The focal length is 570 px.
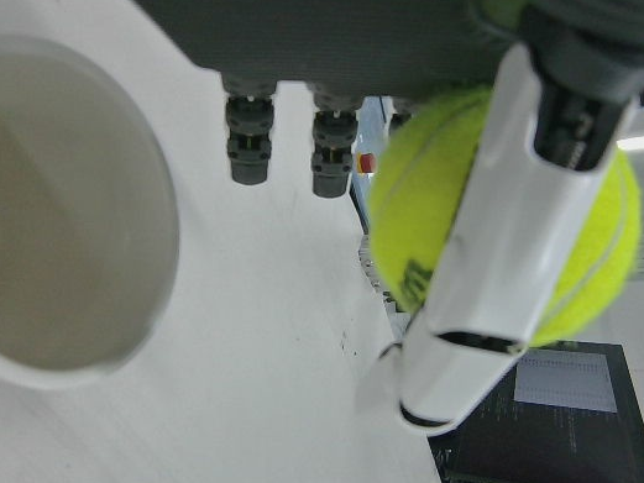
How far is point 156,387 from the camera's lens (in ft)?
1.06

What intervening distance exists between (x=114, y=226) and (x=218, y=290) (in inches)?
7.07

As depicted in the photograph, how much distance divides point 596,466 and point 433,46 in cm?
97.6

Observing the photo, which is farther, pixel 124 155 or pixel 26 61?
pixel 124 155

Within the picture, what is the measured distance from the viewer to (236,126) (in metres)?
0.17

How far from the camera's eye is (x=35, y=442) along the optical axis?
25.2 cm

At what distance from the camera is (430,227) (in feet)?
0.36

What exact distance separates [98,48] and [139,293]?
0.16 meters

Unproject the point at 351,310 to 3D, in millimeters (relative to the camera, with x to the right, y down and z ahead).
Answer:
(32, 74, 615)

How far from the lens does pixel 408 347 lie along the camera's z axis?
0.351 feet

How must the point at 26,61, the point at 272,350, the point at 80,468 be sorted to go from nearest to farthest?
the point at 26,61 < the point at 80,468 < the point at 272,350

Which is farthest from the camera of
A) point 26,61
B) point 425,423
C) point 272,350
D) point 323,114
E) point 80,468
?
point 272,350

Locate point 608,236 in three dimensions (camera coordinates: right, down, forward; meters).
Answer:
(0.052, -0.001, 0.101)

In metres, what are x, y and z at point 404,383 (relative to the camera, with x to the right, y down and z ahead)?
(0.016, 0.027, 0.109)

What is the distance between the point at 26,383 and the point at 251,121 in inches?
3.57

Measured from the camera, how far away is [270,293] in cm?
45.1

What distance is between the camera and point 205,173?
38.1 cm

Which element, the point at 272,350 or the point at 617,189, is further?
the point at 272,350

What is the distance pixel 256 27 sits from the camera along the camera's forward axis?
88 mm

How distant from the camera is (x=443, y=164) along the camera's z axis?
0.337 ft

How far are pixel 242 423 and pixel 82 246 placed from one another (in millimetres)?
227
